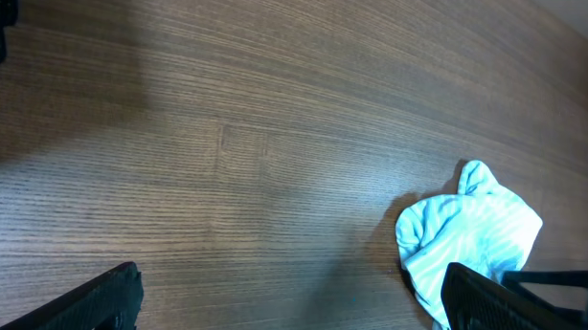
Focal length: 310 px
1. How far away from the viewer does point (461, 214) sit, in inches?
12.6 in
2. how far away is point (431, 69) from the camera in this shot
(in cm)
35.5 cm
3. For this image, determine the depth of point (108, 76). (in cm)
20.4 cm
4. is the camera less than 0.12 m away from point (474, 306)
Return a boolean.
true
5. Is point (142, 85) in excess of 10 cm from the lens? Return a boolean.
true
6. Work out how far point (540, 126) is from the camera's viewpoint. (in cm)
46.4 cm
